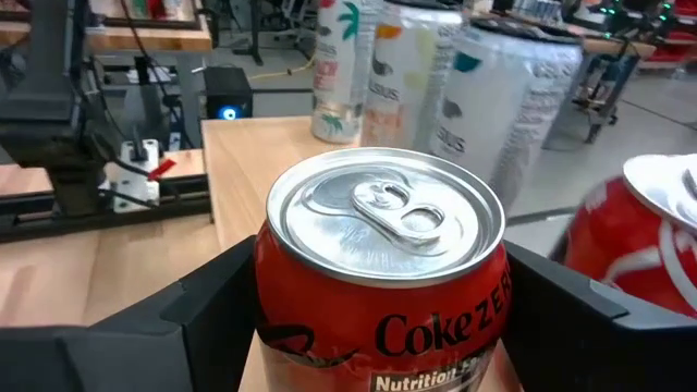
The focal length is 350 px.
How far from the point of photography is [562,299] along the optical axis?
70mm

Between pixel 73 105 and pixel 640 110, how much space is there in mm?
5155

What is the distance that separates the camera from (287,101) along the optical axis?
3.045m

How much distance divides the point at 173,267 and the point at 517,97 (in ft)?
1.294

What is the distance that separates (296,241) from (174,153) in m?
0.615

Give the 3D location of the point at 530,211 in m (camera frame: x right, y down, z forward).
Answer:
(1.098, 0.108, 2.090)

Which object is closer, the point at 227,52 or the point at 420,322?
the point at 420,322

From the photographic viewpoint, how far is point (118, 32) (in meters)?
1.116

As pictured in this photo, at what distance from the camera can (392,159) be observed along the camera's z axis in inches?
3.83

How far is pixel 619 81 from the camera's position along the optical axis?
2865mm

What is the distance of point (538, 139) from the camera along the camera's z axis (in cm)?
16.6

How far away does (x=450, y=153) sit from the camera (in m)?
0.188

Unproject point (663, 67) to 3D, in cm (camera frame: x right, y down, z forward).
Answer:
(484.3, -191.7, 535.1)

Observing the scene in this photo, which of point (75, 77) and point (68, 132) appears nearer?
point (68, 132)

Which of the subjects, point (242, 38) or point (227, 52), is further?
point (242, 38)

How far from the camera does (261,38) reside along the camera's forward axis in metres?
4.610

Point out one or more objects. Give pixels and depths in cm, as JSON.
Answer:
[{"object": "red Coke Zero can", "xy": [380, 284], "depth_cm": 6.5}]

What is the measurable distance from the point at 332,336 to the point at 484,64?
5.57 inches
